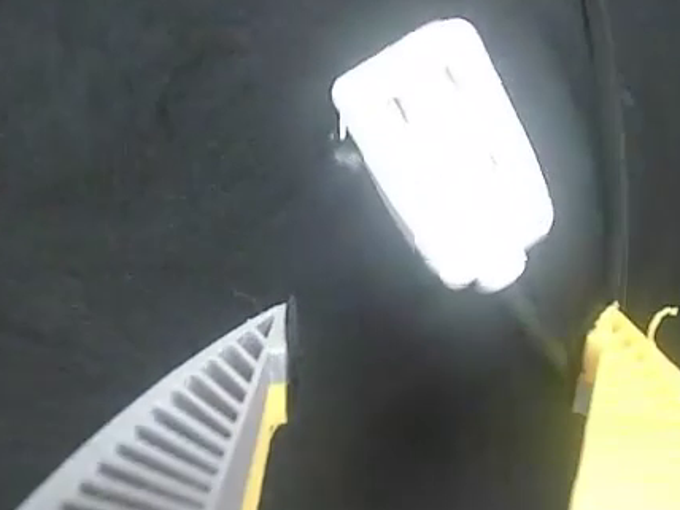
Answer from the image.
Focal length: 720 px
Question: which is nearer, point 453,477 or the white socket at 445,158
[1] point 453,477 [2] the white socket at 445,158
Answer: 2

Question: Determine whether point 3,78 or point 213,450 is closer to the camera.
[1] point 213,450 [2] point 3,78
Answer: 1

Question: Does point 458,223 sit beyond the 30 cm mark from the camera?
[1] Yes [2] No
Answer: 2

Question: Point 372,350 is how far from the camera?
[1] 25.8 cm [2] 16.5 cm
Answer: 2

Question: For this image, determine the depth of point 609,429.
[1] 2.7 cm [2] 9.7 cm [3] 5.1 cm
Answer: 2

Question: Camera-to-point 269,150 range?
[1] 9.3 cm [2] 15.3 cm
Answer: 2

